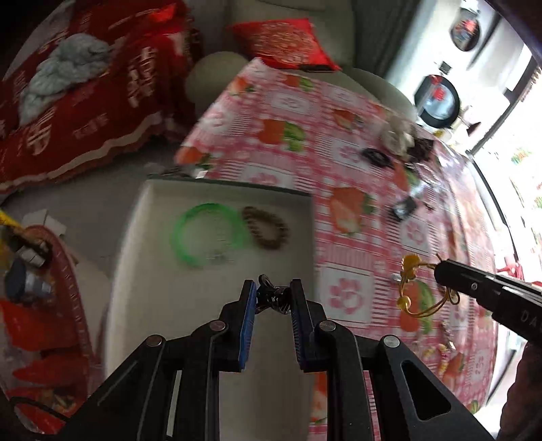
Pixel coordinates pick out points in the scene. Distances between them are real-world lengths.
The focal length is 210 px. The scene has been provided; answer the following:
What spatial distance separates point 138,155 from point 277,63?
823 mm

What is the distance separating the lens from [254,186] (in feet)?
0.783

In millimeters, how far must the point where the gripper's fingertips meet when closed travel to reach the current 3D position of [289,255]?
106

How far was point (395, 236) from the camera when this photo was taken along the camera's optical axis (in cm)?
27.9

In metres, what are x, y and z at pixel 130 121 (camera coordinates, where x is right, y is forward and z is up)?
(-0.618, 0.655, 0.477)

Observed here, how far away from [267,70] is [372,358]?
24.10 inches

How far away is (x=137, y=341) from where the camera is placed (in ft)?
0.553

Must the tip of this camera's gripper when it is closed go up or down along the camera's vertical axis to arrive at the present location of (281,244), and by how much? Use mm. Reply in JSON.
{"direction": "up", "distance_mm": 21}

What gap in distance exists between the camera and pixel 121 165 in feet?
2.805

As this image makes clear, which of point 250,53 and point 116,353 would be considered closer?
point 116,353

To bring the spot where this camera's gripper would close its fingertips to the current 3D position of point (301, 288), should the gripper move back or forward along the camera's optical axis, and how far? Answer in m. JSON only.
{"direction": "back", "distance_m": 0.020}

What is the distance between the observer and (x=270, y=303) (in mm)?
130

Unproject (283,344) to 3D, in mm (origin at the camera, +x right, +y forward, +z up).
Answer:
(10, 194, -116)

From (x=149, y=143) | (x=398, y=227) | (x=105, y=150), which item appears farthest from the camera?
(x=149, y=143)

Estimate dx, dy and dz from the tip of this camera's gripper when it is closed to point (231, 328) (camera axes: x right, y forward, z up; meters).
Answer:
(-0.017, -0.050, -0.006)

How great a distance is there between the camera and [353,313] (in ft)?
0.730

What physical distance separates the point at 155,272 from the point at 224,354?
17.7cm

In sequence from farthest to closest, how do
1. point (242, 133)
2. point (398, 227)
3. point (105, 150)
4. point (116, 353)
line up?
point (105, 150) > point (242, 133) > point (398, 227) > point (116, 353)

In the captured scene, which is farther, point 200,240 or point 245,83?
point 245,83

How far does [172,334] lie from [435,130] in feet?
8.552

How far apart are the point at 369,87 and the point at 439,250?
824mm

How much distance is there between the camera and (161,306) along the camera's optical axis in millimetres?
190

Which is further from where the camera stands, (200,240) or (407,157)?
(407,157)

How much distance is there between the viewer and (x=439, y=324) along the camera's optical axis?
0.227 meters

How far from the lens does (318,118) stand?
373mm

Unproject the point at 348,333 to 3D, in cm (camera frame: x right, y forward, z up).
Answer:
(3.0, 7.2, -4.0)

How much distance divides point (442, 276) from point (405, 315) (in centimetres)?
14.3
